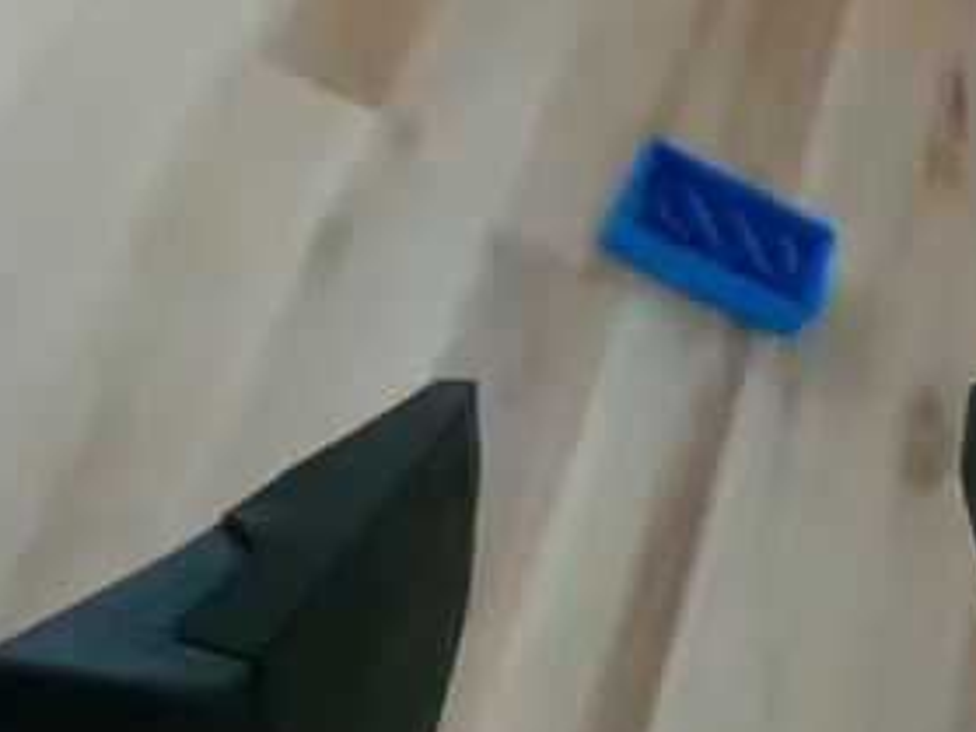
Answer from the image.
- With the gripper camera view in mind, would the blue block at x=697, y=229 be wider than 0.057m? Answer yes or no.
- no
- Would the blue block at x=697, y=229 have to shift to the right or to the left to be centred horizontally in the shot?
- left
